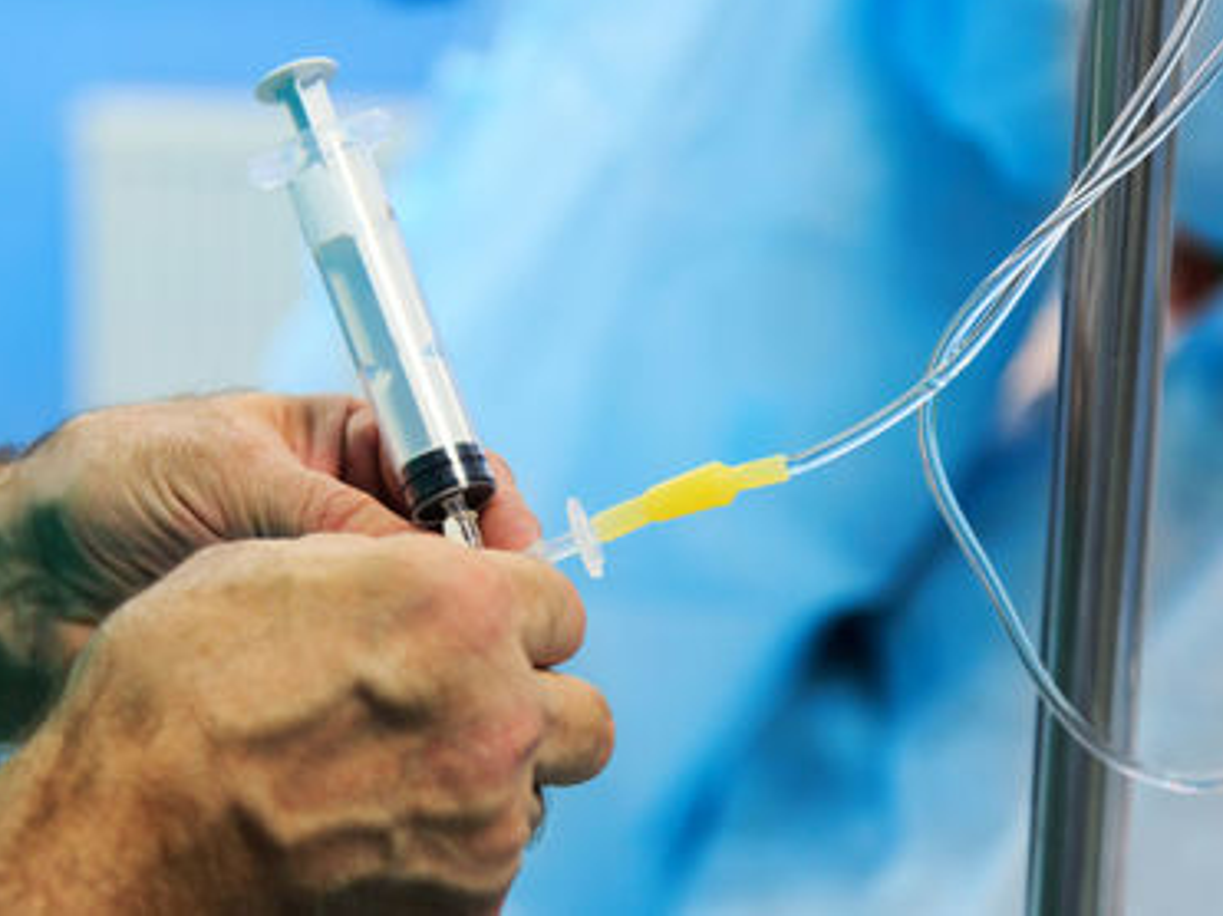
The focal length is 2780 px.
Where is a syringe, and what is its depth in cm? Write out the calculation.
Pixel: (380, 304)
Edges: (288, 64), (473, 545)
Apparent size = √((473 - 288)² + (545 - 64)²) = 515 px
Physical size ≈ 12.1 cm
Distance from the camera = focal length · physical size / apparent size = 2780 · 12.1 / 515 = 65.3 cm
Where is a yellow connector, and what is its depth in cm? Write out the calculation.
Pixel: (690, 495)
Edges: (591, 528), (782, 462)
Apparent size = √((782 - 591)² + (528 - 462)²) = 202 px
Physical size ≈ 4.6 cm
Distance from the camera = focal length · physical size / apparent size = 2780 · 4.6 / 202 = 63.3 cm
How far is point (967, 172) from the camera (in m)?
0.963
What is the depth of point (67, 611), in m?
0.744
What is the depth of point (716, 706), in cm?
93.6
